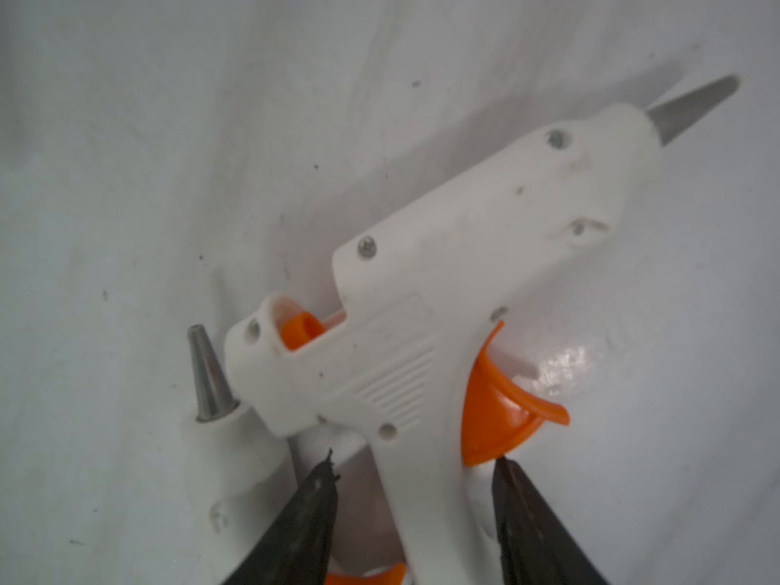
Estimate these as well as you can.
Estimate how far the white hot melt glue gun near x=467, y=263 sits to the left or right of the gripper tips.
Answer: Should be 1.0 centimetres right.
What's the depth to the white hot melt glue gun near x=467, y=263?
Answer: Maybe 6.8 centimetres.
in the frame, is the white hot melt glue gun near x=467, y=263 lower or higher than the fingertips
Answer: The white hot melt glue gun near x=467, y=263 is higher in the frame.
